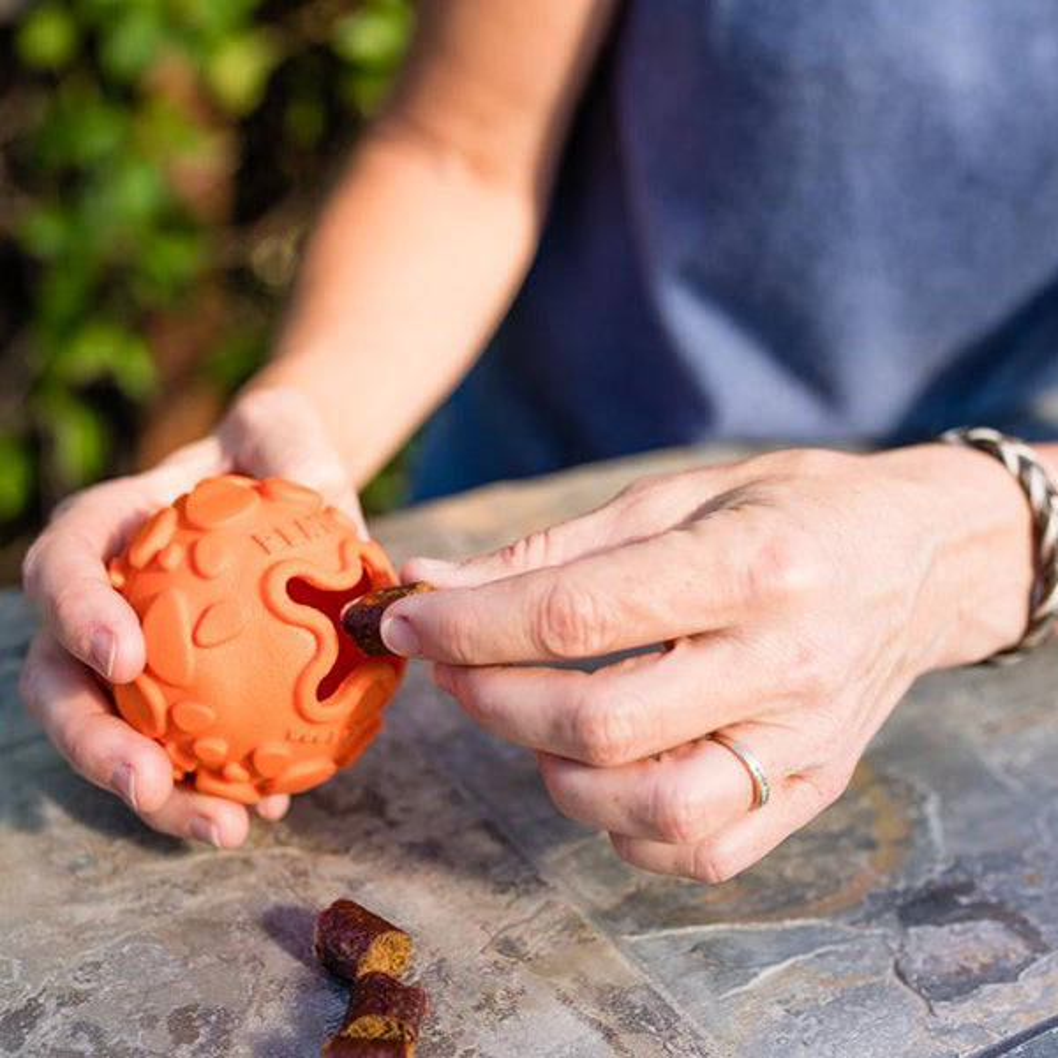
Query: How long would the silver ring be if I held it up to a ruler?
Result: My estimate is 18 mm.
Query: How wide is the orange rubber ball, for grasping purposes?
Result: Roughly 72 mm.
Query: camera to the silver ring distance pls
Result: It's roughly 501 mm from the lens.
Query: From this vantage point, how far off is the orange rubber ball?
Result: Somewhere near 516 mm.
